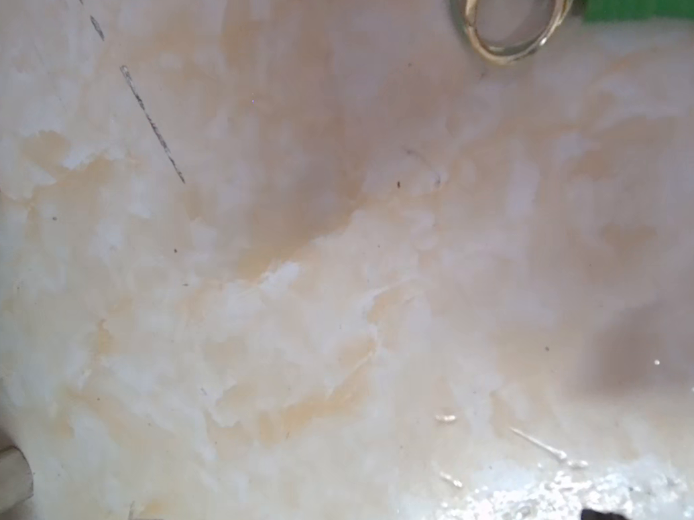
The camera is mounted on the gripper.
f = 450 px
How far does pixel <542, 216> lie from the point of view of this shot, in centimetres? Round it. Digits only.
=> 12
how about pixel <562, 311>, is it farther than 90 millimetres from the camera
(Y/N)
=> Y.
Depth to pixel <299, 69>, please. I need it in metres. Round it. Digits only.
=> 0.14
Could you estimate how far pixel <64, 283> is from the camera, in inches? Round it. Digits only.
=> 8
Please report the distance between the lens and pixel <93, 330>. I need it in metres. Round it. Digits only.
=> 0.20
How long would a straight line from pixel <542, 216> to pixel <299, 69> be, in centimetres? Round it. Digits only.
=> 8
